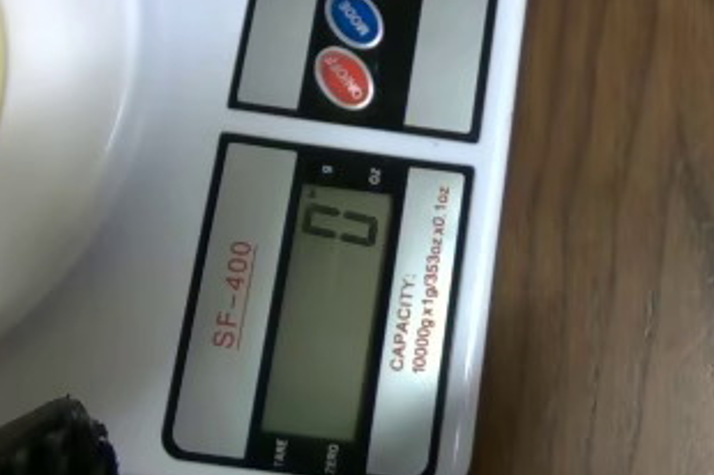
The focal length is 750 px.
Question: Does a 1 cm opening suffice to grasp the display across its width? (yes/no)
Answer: No.

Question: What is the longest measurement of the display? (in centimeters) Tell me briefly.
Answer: Probably 5.2 cm.

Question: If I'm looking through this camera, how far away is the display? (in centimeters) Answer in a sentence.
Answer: It's 16.1 cm away.

